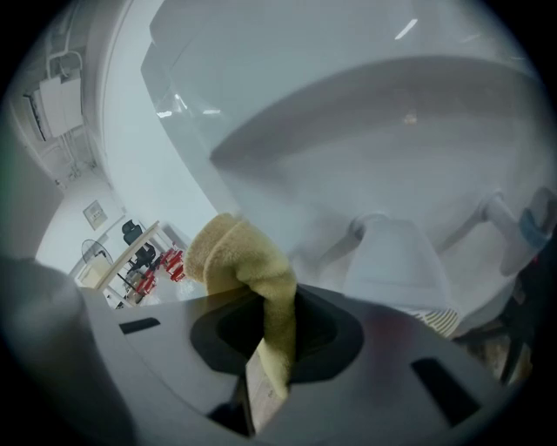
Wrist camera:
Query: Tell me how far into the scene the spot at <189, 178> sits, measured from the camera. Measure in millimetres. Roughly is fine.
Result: 475
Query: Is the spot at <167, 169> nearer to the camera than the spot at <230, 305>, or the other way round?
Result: spot at <230, 305>
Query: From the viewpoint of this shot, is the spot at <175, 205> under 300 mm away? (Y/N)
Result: N
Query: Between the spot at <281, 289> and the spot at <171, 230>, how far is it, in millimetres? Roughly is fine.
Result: 1299
